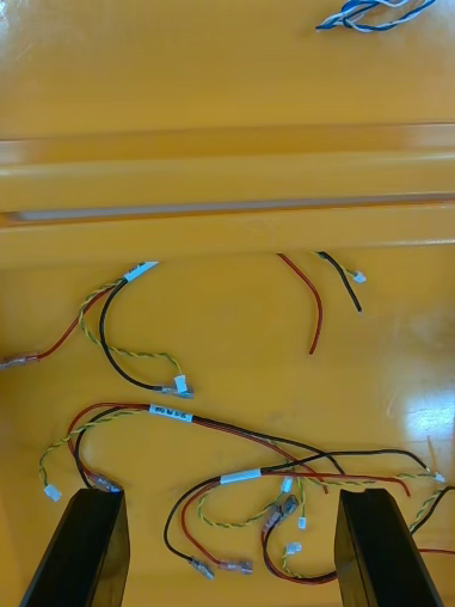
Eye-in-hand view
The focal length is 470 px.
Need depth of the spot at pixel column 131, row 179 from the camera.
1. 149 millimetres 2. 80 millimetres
1
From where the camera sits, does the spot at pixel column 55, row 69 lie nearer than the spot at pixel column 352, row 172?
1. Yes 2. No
2
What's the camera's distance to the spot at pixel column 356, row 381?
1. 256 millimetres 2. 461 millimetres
1
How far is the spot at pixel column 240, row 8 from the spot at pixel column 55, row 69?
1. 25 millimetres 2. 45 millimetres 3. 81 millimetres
3
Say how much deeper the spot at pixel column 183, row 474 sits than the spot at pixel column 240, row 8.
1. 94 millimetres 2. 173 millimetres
1
